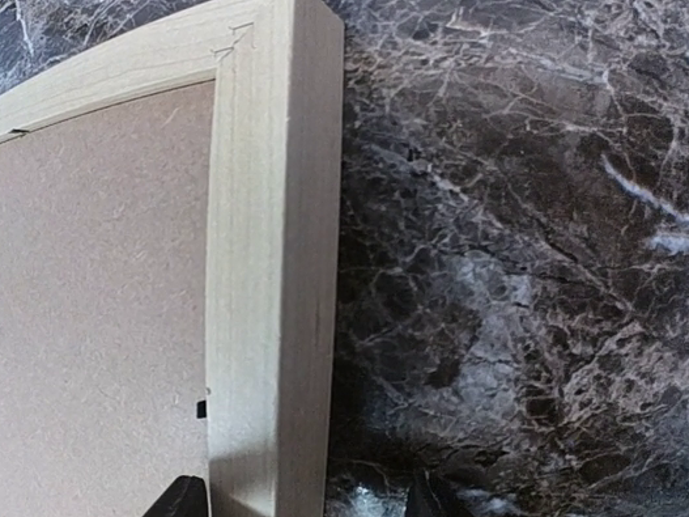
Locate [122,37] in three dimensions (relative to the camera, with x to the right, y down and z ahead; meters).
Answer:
(-0.058, -0.060, 0.099)

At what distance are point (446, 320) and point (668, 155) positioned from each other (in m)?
0.06

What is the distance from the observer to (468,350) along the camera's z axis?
92 mm

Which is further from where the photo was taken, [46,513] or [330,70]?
[46,513]

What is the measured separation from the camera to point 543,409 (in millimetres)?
85

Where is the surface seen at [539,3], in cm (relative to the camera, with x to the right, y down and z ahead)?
(4.4, -5.6, 8.2)

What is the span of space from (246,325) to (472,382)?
0.05m

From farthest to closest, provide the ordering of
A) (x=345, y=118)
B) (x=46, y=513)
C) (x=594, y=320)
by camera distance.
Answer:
(x=46, y=513) → (x=345, y=118) → (x=594, y=320)

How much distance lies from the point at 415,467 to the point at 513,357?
3.5 cm

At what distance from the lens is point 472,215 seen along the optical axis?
0.298 feet

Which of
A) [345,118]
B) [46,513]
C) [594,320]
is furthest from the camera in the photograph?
[46,513]

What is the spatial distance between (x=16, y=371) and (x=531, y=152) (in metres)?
0.19

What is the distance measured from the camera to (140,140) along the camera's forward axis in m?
0.11

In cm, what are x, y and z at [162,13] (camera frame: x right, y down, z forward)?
(-5.9, -8.2, 12.5)

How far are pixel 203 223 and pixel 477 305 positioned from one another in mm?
66

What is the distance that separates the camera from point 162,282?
0.11 m

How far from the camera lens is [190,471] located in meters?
0.11

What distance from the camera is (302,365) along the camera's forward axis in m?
0.09

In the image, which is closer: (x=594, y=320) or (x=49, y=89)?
(x=594, y=320)

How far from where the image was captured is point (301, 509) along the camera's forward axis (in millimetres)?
92

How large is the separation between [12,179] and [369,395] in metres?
0.15

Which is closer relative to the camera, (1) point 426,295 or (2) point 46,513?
(1) point 426,295

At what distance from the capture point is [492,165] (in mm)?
89
